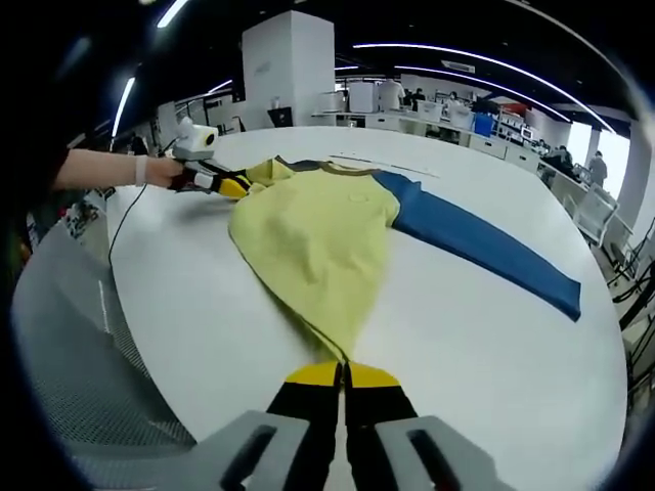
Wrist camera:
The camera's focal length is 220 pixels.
[INFO] the surface at 517,276 distance to camera: 0.19 m
[INFO] depth at the surface at 245,153: 0.64 m
[INFO] est. distance the surface at 437,90 to the surface at 249,325: 6.77 m
[INFO] depth to the surface at 225,247: 0.26 m
